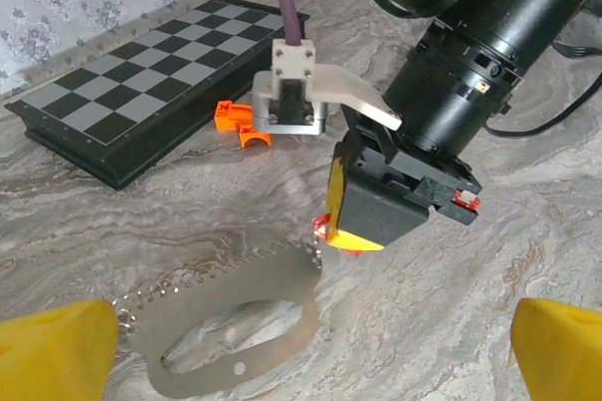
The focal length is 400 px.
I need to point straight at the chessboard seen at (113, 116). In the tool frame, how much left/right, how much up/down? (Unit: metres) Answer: Shift 0.209 metres to the left and 0.051 metres down.
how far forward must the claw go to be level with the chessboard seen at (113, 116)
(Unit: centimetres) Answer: The chessboard seen at (113, 116) is 32.8 centimetres ahead.
